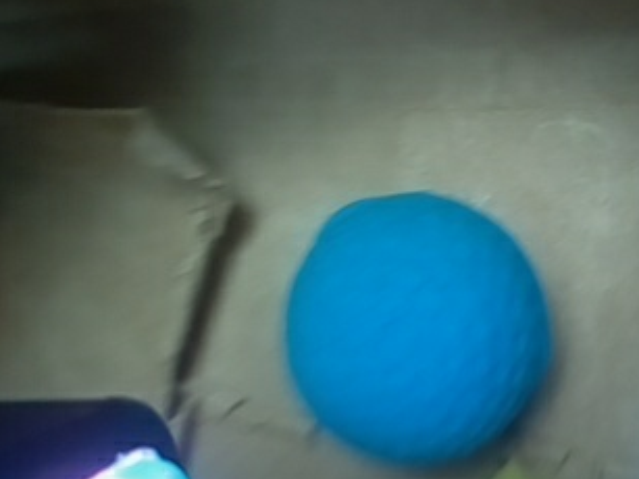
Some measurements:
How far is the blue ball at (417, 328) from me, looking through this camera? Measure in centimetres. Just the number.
9.5
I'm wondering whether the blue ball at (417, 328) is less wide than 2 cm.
no
